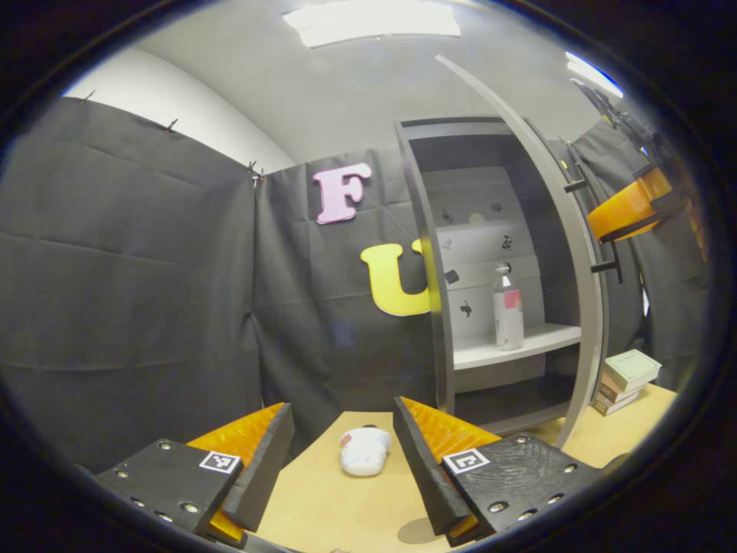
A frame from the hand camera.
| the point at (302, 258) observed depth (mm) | 1076 |
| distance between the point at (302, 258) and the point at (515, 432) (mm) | 1065 |
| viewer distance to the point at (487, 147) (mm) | 582 |
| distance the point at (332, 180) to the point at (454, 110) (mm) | 2004 |
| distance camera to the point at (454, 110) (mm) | 1942 |
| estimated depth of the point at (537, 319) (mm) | 651 |
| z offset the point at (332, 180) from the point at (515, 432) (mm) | 797 |
